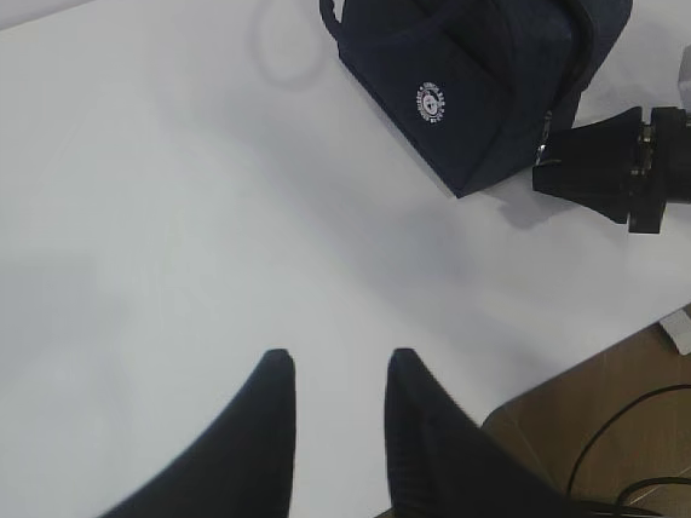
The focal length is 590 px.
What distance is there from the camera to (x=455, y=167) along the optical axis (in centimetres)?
53.9

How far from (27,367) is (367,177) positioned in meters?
0.339

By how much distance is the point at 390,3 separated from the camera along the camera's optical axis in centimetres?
48.6

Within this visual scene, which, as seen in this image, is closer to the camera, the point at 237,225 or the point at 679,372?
the point at 237,225

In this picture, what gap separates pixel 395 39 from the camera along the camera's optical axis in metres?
0.479

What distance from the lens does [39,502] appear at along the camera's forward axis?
17.59 inches

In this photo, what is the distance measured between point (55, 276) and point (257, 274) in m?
0.179

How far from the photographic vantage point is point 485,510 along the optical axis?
6.8 centimetres

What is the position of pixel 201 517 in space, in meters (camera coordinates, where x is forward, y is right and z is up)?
(0.066, -0.016, -0.028)

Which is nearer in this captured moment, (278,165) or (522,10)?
(522,10)

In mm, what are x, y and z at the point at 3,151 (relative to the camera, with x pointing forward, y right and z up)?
(588, -342, 107)

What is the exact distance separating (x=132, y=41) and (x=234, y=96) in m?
0.145

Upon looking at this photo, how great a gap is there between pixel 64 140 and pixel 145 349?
0.246 meters

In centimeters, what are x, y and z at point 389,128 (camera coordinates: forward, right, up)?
(59.7, 4.4, 13.1)

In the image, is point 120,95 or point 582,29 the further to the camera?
point 120,95

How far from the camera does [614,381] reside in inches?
48.62

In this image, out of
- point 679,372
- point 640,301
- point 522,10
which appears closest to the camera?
point 522,10

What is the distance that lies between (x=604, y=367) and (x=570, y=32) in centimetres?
98.1

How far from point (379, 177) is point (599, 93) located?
9.74 inches

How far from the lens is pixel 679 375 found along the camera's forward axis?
1.242m

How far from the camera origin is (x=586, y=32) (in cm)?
42.6

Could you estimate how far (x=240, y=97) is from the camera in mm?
617

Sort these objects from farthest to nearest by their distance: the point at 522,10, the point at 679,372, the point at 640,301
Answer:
1. the point at 679,372
2. the point at 640,301
3. the point at 522,10
